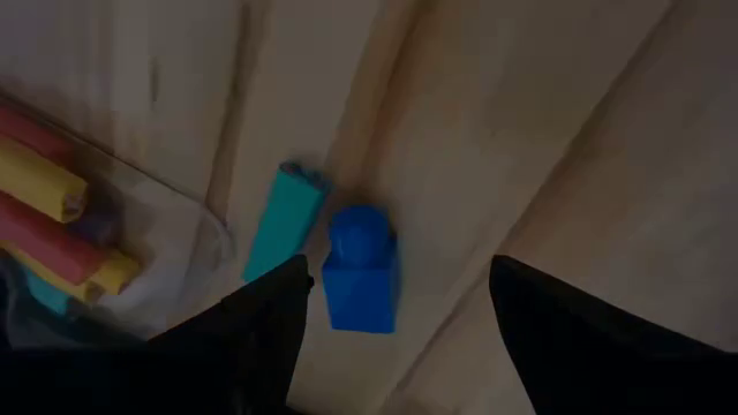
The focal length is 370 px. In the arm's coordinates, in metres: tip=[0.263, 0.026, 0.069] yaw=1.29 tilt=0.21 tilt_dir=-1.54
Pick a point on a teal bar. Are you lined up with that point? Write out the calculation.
Teal bar: at (283, 219)
Where the gripper would land: (424, 189)
Gap right in the picture ≈ -0.067 m
Gap up in the picture ≈ -0.014 m
Picture right, in the arm's axes = (cos(yaw), sin(yaw)) = (cos(1.29), sin(1.29)) = (0.277, 0.961)
Picture up, in the arm's axes = (-sin(yaw), cos(yaw)) = (-0.961, 0.277)
Move = gap right * picture right + gap up * picture up = -0.067 * (0.277, 0.961) + (-0.014) * (-0.961, 0.277) = (-0.005, -0.068) m
New position = tip + move = (0.263, 0.026) + (-0.005, -0.068) = (0.258, -0.042) m
Distance to move = sqrt((-0.005)^2 + (-0.068)^2) = 0.068 m
Lined up (within 0.02 m)? 0.068 >= 0.02, so no
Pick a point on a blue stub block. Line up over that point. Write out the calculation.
Blue stub block: at (360, 271)
Where the gripper would land: (424, 189)
Gap right in the picture ≈ -0.026 m
Gap up in the picture ≈ -0.032 m
Picture right, in the arm's axes = (cos(yaw), sin(yaw)) = (cos(1.29), sin(1.29)) = (0.277, 0.961)
Picture up, in the arm's axes = (-sin(yaw), cos(yaw)) = (-0.961, 0.277)
Move = gap right * picture right + gap up * picture up = -0.026 * (0.277, 0.961) + (-0.032) * (-0.961, 0.277) = (0.024, -0.034) m
New position = tip + move = (0.263, 0.026) + (0.024, -0.034) = (0.287, -0.008) m
Distance to move = sqrt(0.024^2 + (-0.034)^2) = 0.042 m
Lined up already (within 0.02 m)? 0.042 >= 0.02, so no
